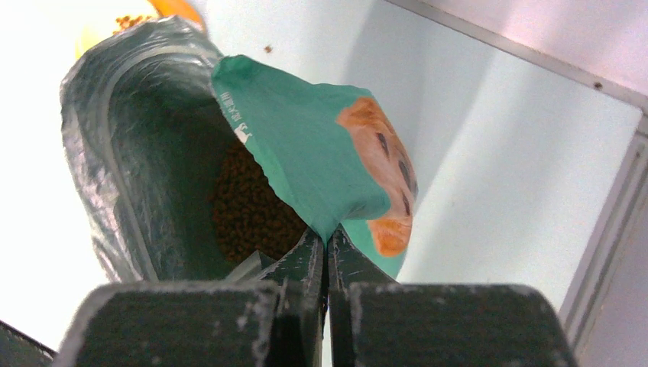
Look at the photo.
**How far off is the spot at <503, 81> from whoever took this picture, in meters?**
0.50

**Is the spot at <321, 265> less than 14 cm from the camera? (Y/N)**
Y

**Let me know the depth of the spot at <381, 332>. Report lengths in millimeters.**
31

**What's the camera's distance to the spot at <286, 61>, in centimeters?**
52

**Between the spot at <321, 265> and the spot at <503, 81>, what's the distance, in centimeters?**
52

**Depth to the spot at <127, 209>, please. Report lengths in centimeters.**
15

